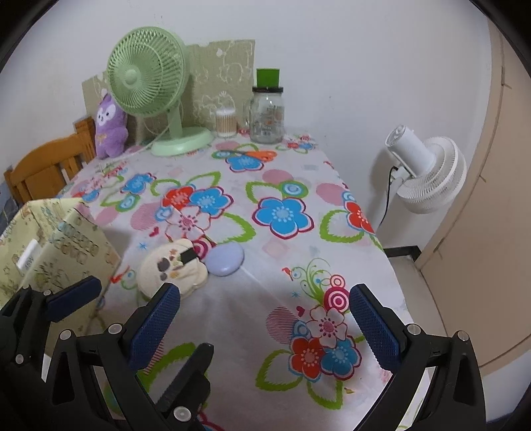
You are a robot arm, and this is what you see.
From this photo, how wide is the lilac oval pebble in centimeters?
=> 4.3 centimetres
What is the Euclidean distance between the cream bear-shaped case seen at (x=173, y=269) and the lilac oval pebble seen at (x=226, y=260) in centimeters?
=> 5.8 centimetres
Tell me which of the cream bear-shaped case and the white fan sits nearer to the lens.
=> The cream bear-shaped case
